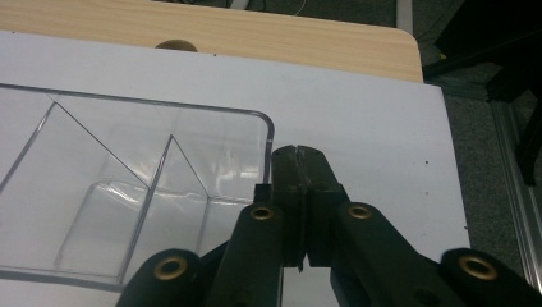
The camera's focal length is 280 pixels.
**Of the metal rail seen at (515,173) and pixel (293,47), which is a longer way from the camera?**
metal rail seen at (515,173)

**Is pixel (13,164) nearer the camera than pixel (26,265), or is it the reverse?**
pixel (26,265)

**Give the depth of pixel (154,230) relative to the camera. (in centimeters) Number only.**
17.8

**depth of pixel (315,201)
(in centimeters) Number only.**
7.6

**How far does the camera sit from pixel (341,108) (centimeters)? Number only.**
22.2

**If you measured straight from pixel (293,47) to pixel (315,201) with a ruler, what would you get (centimeters)? Number only.**
24.4

**In this picture, how far from the camera is pixel (398,141) (centimeters)? Number only.**
20.8

